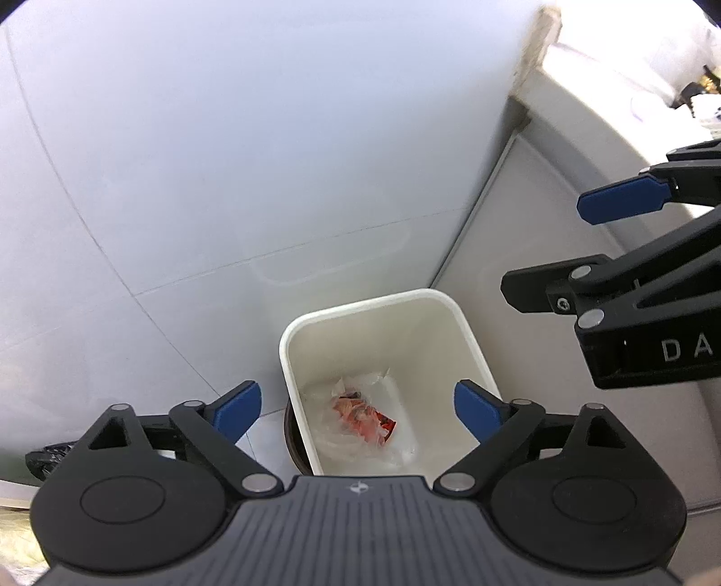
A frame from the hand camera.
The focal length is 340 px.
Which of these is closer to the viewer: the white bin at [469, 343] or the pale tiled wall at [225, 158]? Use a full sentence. Of the white bin at [469, 343] and the pale tiled wall at [225, 158], the lower depth value goes to the pale tiled wall.
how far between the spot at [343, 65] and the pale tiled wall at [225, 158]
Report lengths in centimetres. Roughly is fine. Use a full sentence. The straight-line distance between the spot at [343, 65] and the pale tiled wall at [225, 158] is 8 centimetres.
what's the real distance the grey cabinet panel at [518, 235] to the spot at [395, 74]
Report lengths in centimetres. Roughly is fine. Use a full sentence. The straight-line distance between the grey cabinet panel at [518, 235] and the spot at [395, 74] is 18 centimetres.
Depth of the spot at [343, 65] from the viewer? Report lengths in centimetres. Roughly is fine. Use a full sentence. From the lens, the spot at [343, 65] is about 15 centimetres away.
